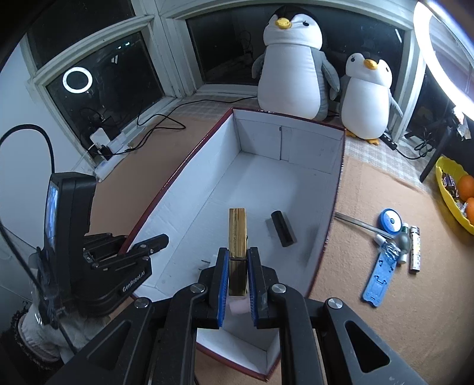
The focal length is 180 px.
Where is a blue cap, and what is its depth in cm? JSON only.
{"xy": [391, 219], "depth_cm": 22.2}
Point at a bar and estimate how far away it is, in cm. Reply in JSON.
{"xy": [283, 228], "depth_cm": 24.6}
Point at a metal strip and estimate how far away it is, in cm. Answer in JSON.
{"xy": [355, 222], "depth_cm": 24.1}
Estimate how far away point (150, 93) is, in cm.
51.8
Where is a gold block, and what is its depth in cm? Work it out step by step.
Location: (237, 234)
Opposite edges: (237, 208), (237, 296)
Size in pixels = 296 - 208 = 88 px
Physical size: about 6.1 cm
Distance = focal length * physical size / size in pixels = 180 * 6.1 / 88 = 12.5 cm
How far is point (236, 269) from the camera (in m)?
0.113
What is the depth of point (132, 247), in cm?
17.5
